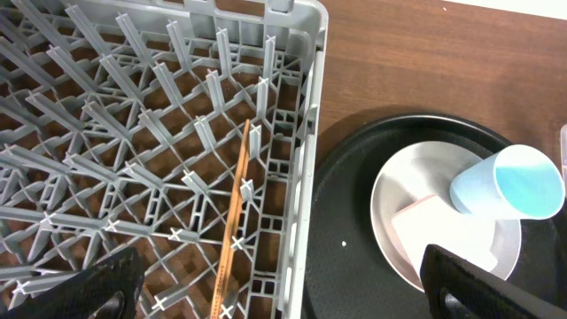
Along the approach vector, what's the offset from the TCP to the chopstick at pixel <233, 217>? 182 mm more.
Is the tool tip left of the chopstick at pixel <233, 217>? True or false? False
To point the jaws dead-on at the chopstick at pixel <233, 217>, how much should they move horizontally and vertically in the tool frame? Move 55 mm to the left and 121 mm down.
